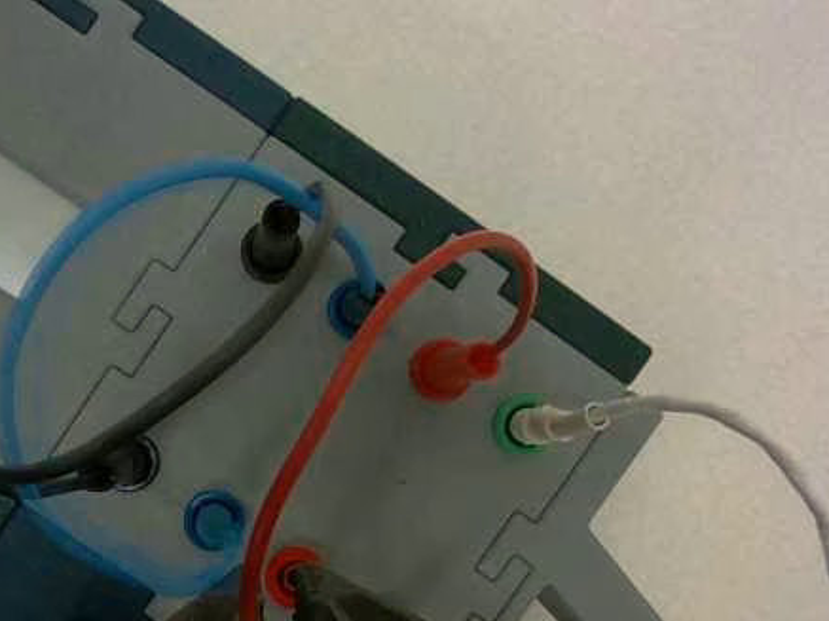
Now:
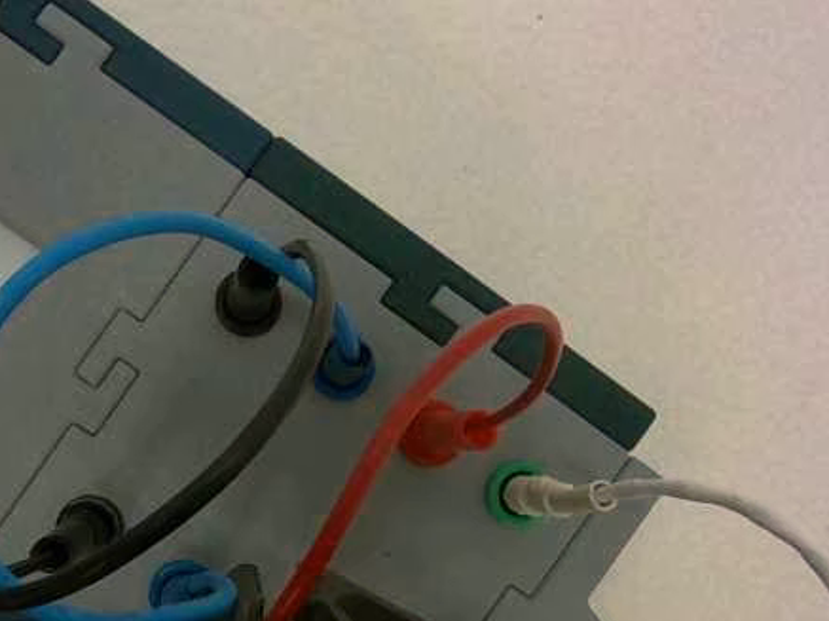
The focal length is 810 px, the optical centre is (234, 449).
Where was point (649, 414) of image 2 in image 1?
[646, 351]
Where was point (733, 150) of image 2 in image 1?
[736, 105]
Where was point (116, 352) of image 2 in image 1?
[151, 299]
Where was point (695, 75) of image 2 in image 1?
[699, 32]
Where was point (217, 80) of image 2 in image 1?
[237, 48]
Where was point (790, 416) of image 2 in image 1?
[791, 363]
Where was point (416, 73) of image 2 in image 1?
[428, 36]
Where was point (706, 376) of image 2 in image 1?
[710, 325]
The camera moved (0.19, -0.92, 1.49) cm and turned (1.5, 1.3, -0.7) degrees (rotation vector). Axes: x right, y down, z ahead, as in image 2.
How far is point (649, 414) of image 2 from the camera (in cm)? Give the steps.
Same point in image 1: (646, 351)
Lens distortion: small
With the camera's turn undone = (646, 351) rotated by (-1.5, -1.3, 0.7) degrees = (623, 378)
Disparity in y = 378 - 414 = -36 px
Pixels from centre = 378 - 449 = -71 px
Depth = (focal length · move down - pixels from centre · move ahead) / disparity = (810 · (-0.92) - (-71) · 1.49) / (-36) = (-745.2 - (-105.79)) / (-36) = -639.41 / (-36) = 17.8 cm
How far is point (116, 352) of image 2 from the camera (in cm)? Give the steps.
Same point in image 1: (151, 299)
Lens distortion: small
With the camera's turn undone = (151, 299) rotated by (-1.5, -1.3, 0.7) degrees = (135, 319)
Disparity in y = 319 - 352 = -33 px
Pixels from centre = 319 - 449 = -130 px
Depth = (focal length · move down - pixels from centre · move ahead) / disparity = (810 · (-0.92) - (-130) · 1.49) / (-33) = (-745.2 - (-193.7)) / (-33) = -551.5 / (-33) = 16.7 cm
